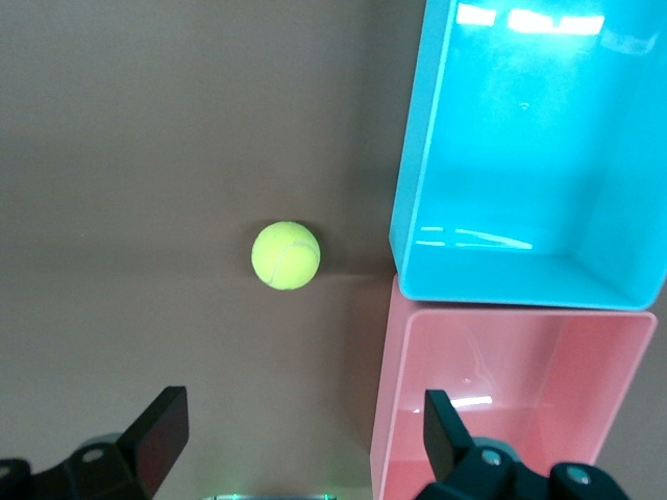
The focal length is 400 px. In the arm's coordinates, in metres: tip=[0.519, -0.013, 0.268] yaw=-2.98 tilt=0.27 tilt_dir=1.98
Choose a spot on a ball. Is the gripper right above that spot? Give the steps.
Ball: at (286, 249)
Spot straight below the gripper: (304, 213)
Offset right in the image ~ -0.018 m
Offset up in the image ~ -0.018 m
Image right, in the arm's axes = (cos(yaw), sin(yaw)) = (cos(-2.98), sin(-2.98)) = (-0.987, -0.161)
Image up, in the arm's axes = (-sin(yaw), cos(yaw)) = (0.161, -0.987)
Move = offset right * image right + offset up * image up = -0.018 * (-0.987, -0.161) + (-0.018) * (0.161, -0.987) = (0.015, 0.021) m
New position = tip + move = (0.519, -0.013) + (0.015, 0.021) = (0.534, 0.008) m
Length of the move = sqrt(0.015**2 + 0.021**2) = 0.026 m
Lined up (within 0.02 m)? 0.026 >= 0.02, so no
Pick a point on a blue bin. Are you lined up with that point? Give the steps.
Blue bin: at (532, 202)
Spot straight below the gripper: (304, 213)
Offset right in the image ~ 0.242 m
Offset up in the image ~ 0.004 m
Image right, in the arm's axes = (cos(yaw), sin(yaw)) = (cos(-2.98), sin(-2.98)) = (-0.987, -0.161)
Image up, in the arm's axes = (-sin(yaw), cos(yaw)) = (0.161, -0.987)
Move = offset right * image right + offset up * image up = 0.242 * (-0.987, -0.161) + 0.004 * (0.161, -0.987) = (-0.238, -0.043) m
New position = tip + move = (0.519, -0.013) + (-0.238, -0.043) = (0.281, -0.056) m
Length of the move = sqrt((-0.238)**2 + (-0.043)**2) = 0.242 m
Lined up (within 0.02 m)? 0.242 >= 0.02, so no
